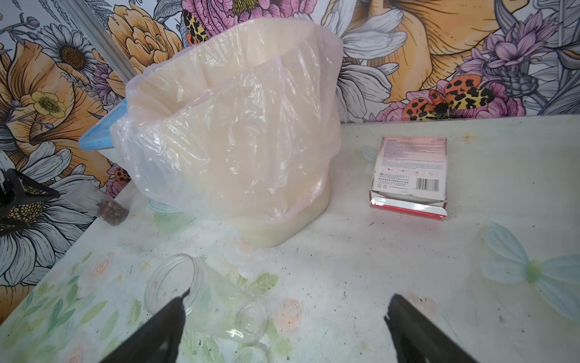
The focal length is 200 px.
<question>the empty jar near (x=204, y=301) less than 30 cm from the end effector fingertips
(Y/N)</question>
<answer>Y</answer>
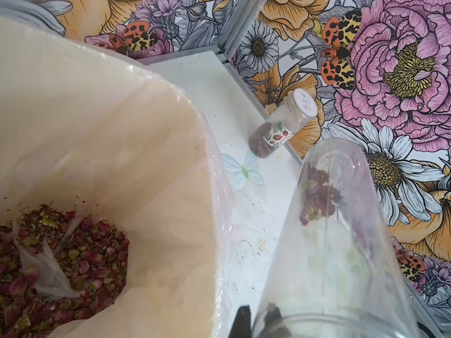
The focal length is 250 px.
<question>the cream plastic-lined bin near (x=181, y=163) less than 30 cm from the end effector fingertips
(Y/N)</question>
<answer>Y</answer>
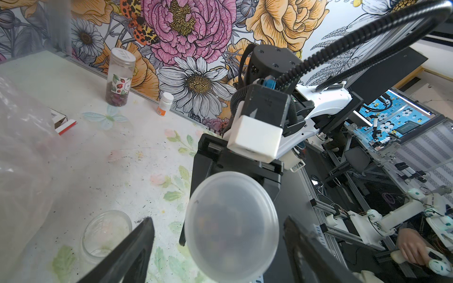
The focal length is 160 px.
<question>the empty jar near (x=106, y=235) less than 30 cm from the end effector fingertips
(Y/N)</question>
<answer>Y</answer>
